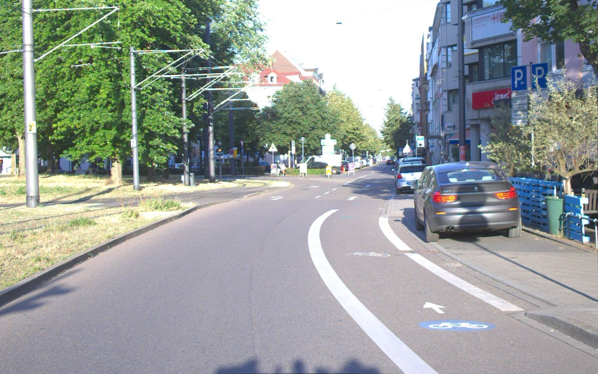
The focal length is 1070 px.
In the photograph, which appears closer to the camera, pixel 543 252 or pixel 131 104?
pixel 543 252

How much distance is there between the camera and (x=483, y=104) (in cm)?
5864

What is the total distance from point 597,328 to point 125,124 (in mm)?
47983

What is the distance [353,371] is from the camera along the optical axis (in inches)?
313

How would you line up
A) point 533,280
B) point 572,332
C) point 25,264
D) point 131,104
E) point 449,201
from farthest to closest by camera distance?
point 131,104
point 449,201
point 25,264
point 533,280
point 572,332

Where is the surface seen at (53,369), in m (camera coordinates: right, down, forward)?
(-1.81, 1.37, 7.95)

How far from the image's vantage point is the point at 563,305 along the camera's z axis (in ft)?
38.9

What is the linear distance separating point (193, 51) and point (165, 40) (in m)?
3.11

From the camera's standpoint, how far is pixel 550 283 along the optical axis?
540 inches

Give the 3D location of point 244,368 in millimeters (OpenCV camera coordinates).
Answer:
(-400, 1391, 8073)

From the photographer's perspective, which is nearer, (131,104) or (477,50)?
(131,104)

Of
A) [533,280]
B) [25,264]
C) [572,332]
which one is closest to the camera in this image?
[572,332]

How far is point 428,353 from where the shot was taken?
878 cm

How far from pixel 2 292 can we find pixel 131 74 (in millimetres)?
45313

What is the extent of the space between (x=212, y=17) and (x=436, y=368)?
5473 cm

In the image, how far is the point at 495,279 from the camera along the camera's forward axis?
14642 millimetres

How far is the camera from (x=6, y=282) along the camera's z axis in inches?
509

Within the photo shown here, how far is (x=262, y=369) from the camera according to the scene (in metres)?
8.13

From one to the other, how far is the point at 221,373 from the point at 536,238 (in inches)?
543

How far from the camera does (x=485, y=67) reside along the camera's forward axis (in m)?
69.5

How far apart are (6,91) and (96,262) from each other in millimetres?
42138

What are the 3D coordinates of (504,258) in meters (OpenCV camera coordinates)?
(3.35, 1.20, 17.23)

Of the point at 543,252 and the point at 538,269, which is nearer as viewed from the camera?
the point at 538,269
